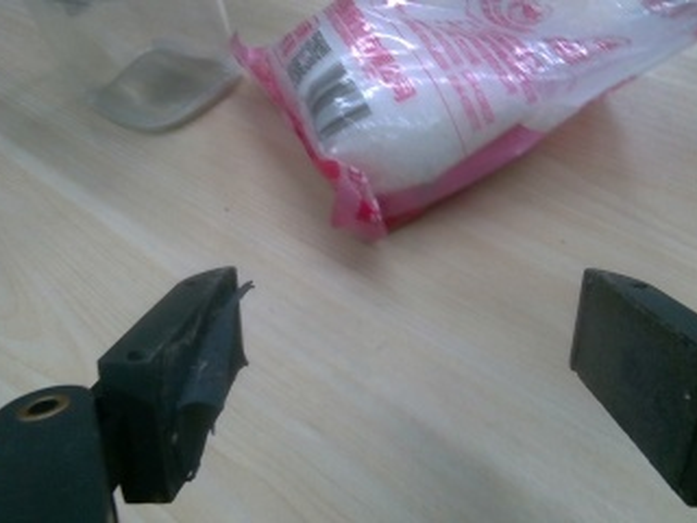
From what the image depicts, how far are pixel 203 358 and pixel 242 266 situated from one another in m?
0.115

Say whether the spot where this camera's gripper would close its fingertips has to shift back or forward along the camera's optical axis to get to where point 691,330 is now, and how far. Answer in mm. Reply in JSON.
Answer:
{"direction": "back", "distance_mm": 43}

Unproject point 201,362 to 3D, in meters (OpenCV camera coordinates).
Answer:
(-0.024, 0.016, 0.078)

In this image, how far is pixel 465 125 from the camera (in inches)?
6.57

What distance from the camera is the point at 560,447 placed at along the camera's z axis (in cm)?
14.1

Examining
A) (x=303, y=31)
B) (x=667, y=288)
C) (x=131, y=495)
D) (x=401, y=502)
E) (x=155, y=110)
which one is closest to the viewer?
(x=131, y=495)

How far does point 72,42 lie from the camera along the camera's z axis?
217mm

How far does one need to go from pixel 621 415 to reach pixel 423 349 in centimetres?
8.5

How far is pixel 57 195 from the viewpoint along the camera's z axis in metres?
0.224

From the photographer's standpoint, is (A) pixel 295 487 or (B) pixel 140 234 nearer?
(A) pixel 295 487

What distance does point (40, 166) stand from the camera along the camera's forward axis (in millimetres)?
238

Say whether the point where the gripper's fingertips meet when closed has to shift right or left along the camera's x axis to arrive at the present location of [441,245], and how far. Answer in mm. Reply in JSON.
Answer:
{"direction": "right", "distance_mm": 25}

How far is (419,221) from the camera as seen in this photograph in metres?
0.198

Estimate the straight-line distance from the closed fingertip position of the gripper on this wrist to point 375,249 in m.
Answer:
0.080

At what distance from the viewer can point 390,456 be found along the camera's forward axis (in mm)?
144

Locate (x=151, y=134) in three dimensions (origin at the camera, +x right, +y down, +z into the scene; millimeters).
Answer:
(-101, -66, 246)

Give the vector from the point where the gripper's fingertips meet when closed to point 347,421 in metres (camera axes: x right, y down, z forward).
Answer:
(-0.013, 0.045, 0.039)

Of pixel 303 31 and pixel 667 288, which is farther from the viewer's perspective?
pixel 303 31

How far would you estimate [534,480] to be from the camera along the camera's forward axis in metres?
0.136

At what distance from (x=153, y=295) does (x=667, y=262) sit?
0.651 feet

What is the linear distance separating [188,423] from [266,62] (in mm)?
192

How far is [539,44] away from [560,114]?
0.030m

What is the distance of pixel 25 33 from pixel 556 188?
1.150ft

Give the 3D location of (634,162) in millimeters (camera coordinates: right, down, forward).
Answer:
(130, -45, 209)

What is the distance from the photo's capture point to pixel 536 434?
0.144 metres

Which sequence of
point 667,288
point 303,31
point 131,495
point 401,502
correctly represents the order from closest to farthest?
point 131,495, point 401,502, point 667,288, point 303,31

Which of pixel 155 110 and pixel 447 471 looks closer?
pixel 447 471
